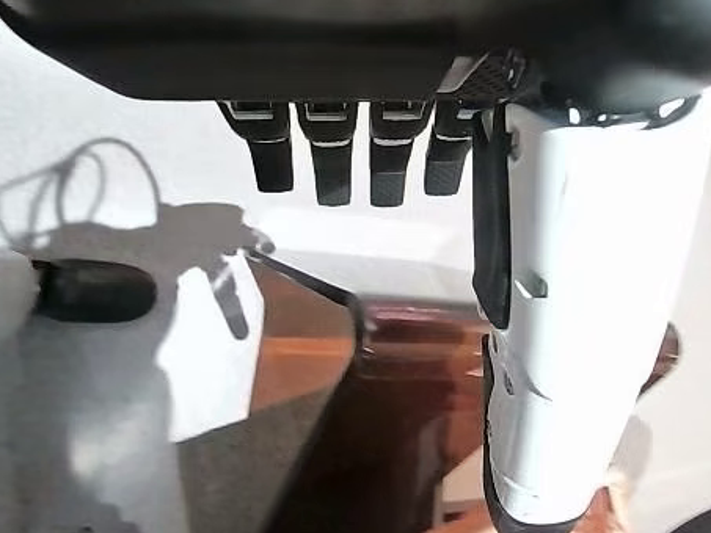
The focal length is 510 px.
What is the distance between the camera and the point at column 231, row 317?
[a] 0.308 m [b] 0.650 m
[b] 0.650 m
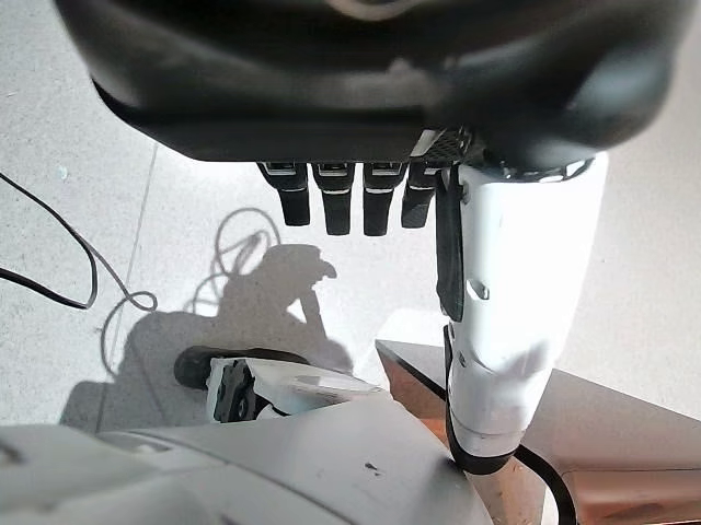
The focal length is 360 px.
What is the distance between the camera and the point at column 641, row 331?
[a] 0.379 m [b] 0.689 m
[b] 0.689 m
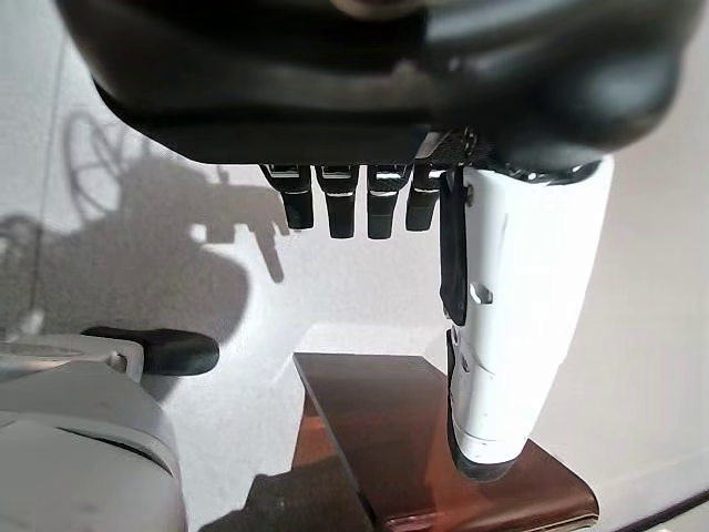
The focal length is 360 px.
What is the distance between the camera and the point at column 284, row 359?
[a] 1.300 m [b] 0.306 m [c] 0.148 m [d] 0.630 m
[d] 0.630 m
